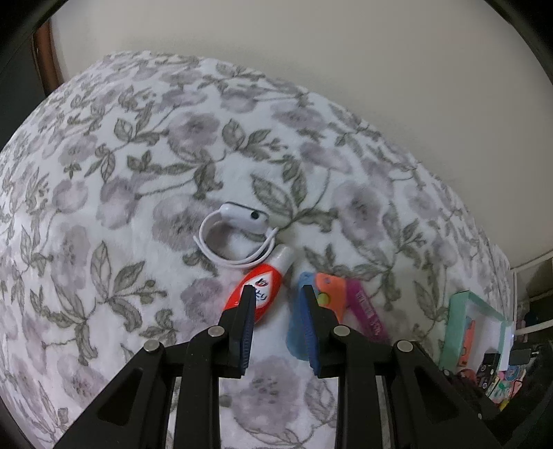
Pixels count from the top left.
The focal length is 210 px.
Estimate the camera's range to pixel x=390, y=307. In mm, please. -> approx. 188 millimetres
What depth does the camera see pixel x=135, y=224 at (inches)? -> approx. 6.3 inches
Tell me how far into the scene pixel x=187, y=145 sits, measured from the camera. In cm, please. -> approx. 20.2 centimetres
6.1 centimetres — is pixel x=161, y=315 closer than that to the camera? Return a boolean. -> false
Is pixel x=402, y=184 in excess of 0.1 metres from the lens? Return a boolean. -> true
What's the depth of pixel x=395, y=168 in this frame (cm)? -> approx. 26.6 centimetres
